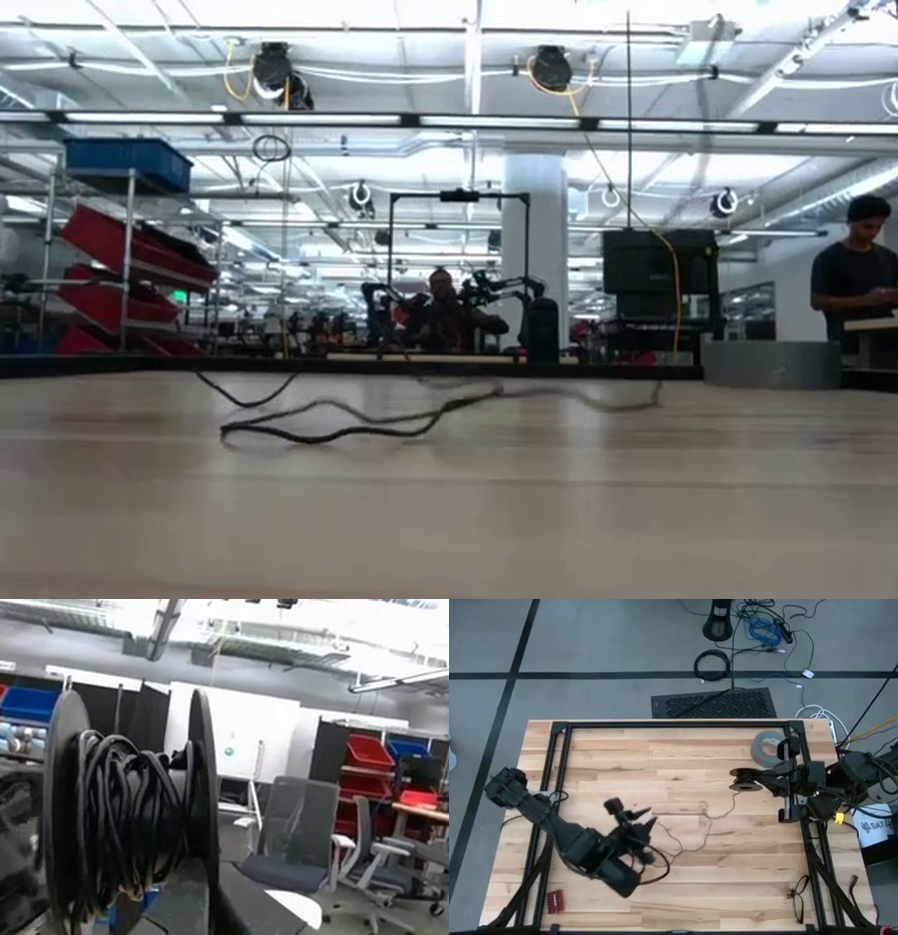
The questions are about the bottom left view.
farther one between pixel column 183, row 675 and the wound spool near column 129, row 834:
pixel column 183, row 675
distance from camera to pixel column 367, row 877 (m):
3.53
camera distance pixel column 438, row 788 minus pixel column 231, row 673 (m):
-1.32
